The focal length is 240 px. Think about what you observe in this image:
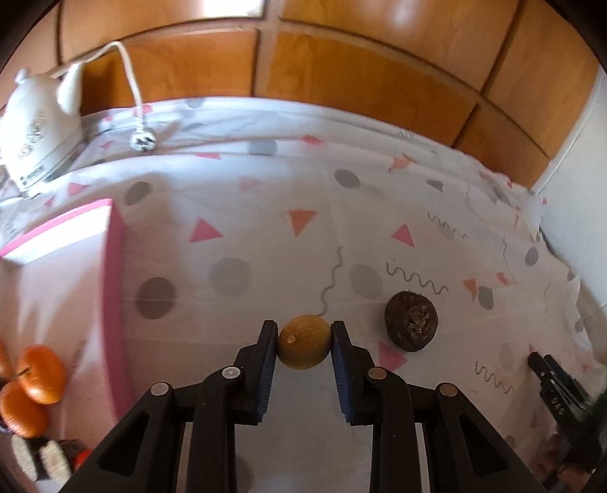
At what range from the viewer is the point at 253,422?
0.193 ft

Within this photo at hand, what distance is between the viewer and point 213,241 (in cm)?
17.2

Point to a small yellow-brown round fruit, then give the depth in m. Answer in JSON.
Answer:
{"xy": [304, 346], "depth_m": 0.100}

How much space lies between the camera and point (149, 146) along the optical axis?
0.748ft

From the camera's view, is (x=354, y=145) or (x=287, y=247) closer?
(x=287, y=247)

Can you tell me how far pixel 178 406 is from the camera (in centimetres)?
5.6

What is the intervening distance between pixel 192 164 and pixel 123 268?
0.392 feet

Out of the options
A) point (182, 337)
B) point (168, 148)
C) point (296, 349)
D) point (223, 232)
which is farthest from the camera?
point (168, 148)

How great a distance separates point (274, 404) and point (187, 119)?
36.2cm

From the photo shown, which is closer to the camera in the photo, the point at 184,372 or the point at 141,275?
the point at 184,372

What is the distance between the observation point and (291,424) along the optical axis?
0.350 feet

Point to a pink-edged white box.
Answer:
(72, 243)

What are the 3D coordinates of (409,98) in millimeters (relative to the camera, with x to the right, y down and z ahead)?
(175, -251, 313)

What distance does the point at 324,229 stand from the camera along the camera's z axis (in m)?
0.204

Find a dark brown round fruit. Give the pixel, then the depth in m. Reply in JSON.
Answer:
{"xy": [411, 321], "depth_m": 0.142}

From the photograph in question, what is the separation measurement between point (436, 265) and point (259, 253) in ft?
0.552

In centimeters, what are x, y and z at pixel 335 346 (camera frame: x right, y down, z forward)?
(1.4, 4.4, 9.7)

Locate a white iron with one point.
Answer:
(37, 131)

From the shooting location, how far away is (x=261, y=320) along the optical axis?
0.469ft

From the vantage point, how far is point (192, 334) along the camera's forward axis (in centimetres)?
12.6

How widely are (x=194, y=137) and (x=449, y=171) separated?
1.316ft
